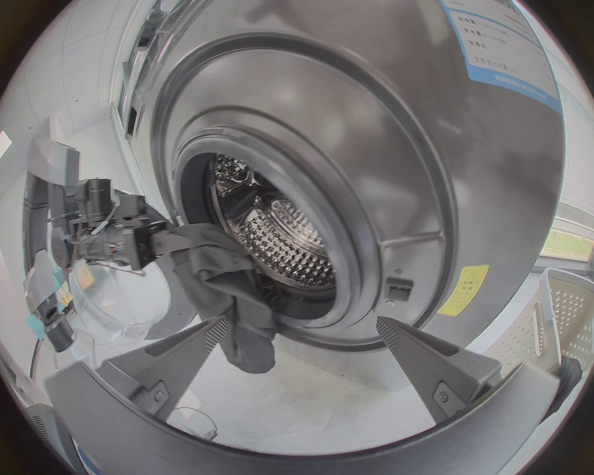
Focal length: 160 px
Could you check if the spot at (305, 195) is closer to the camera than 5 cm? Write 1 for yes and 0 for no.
0

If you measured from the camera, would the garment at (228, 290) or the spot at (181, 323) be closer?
garment at (228, 290)

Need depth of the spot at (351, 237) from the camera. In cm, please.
11.3

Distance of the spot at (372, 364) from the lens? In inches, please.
8.3

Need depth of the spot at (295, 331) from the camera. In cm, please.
30.2

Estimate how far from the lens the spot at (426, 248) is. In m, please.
0.082

